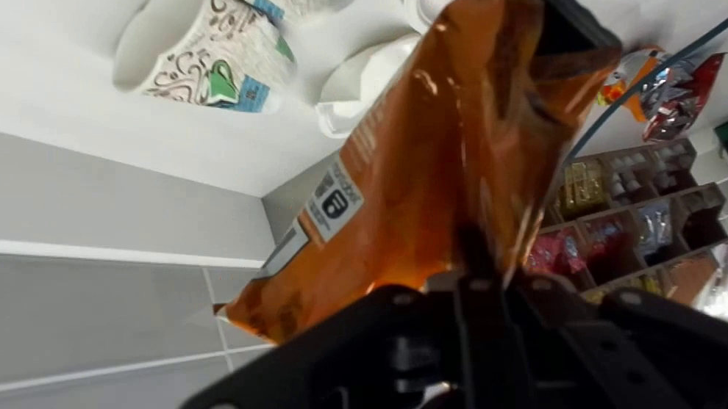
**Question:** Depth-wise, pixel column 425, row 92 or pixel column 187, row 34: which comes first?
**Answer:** Pixel column 425, row 92

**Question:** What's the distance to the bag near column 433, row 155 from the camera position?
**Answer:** Around 14.6 cm

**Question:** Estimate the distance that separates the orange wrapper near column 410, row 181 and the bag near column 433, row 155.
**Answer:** Around 1.0 cm

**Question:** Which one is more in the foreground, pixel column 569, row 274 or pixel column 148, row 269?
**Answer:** Pixel column 148, row 269

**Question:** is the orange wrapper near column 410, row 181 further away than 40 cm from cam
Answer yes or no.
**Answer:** No

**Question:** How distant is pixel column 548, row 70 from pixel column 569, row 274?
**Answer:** Around 98.4 cm

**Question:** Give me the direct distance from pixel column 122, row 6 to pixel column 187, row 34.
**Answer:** Around 5.9 cm

